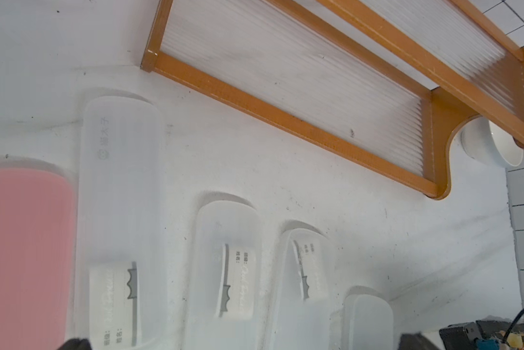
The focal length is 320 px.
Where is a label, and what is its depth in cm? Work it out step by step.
Position in the image: (113, 278)
Edge pixels: (90, 306), (137, 306)
Span in pixels = 137 - 90 = 47 px
Physical span ≈ 3.9 cm
Depth = focal length × physical span / span in pixels = 320 × 3.9 / 47 = 26.6 cm
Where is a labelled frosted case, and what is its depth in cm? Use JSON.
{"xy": [221, 328], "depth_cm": 32.5}
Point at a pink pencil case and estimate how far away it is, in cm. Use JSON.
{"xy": [1, 326], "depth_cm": 23.5}
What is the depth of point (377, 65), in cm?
53.3
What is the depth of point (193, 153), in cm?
35.3
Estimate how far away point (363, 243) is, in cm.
45.1
